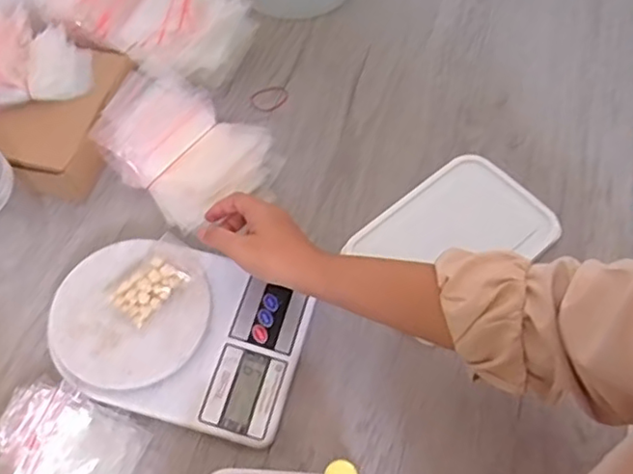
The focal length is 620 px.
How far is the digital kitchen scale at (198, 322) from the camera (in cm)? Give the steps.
Edge pixels: (55, 291), (297, 365)
True size ~ 21.1 cm
Size in the image = sqrt((297 - 55)**2 + (365 - 291)**2) = 253 px
Depth = focal length * true size / size in the image = 620 * 21.1 / 253 = 51.7 cm
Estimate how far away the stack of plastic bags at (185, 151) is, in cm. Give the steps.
Edge pixels: (128, 74), (255, 191)
True size ~ 17.1 cm
Size in the image = sqrt((255 - 128)**2 + (191 - 74)**2) = 173 px
Depth = focal length * true size / size in the image = 620 * 17.1 / 173 = 61.3 cm
